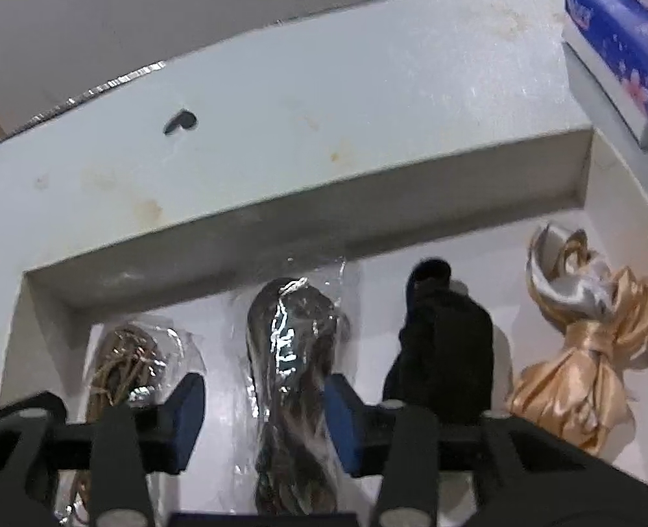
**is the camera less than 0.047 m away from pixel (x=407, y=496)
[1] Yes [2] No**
[2]

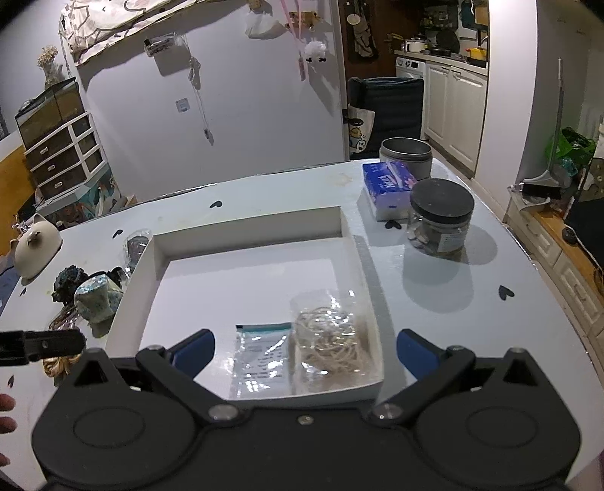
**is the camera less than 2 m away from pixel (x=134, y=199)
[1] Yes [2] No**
[1]

